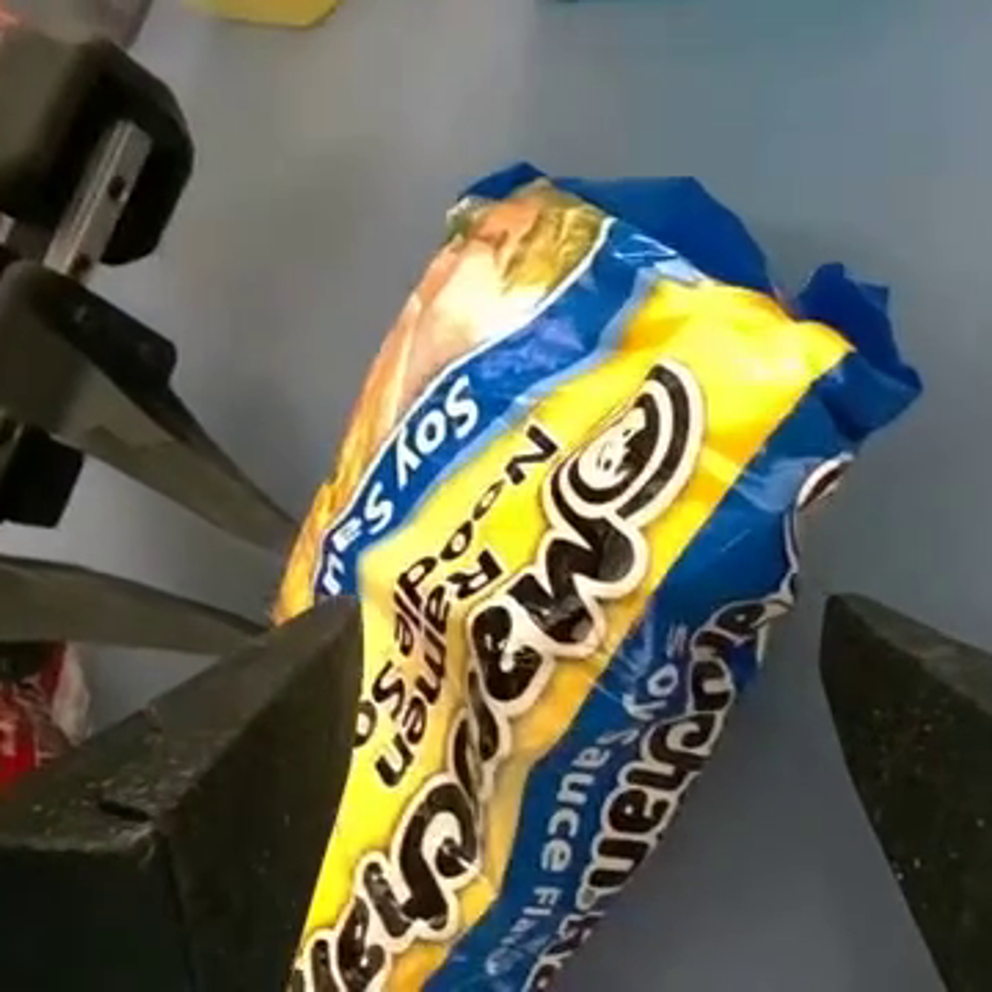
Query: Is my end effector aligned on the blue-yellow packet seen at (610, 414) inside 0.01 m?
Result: nope
